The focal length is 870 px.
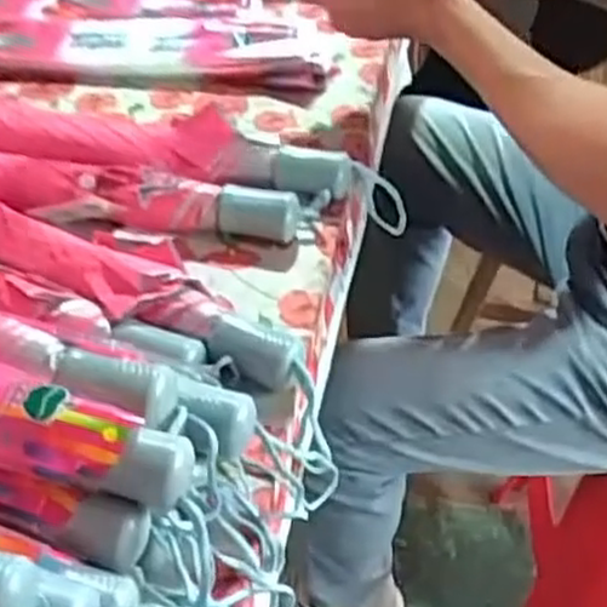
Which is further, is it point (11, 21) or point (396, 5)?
point (11, 21)

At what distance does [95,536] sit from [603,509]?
76.6 cm

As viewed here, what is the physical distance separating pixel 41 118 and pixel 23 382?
0.37 m

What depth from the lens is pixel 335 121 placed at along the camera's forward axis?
832 mm

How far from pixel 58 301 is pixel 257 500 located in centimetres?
19.2

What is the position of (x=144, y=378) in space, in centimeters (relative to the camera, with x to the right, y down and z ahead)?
(-8.3, 3.9, 45.0)

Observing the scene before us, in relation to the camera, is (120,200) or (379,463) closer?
(120,200)

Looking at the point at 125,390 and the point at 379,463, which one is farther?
the point at 379,463

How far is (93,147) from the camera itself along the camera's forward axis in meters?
0.73

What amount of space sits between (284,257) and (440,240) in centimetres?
56.8

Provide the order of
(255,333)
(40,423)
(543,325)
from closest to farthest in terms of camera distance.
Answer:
(40,423) < (255,333) < (543,325)

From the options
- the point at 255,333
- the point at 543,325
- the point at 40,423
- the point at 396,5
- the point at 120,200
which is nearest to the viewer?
the point at 40,423

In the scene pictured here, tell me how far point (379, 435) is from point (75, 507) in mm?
437

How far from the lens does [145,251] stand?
0.61 m

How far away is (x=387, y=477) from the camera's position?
0.86m

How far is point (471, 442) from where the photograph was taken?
0.82 m

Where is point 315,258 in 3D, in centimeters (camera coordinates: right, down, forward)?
(0.9, -3.4, 68.9)

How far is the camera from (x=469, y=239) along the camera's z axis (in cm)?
117.8

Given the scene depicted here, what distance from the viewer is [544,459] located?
83.7 centimetres

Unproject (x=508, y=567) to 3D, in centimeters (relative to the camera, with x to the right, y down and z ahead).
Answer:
(32.3, 41.7, 135.6)

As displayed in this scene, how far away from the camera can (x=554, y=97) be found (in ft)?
2.15

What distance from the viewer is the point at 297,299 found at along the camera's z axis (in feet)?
2.10

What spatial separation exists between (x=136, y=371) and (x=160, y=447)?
50 mm
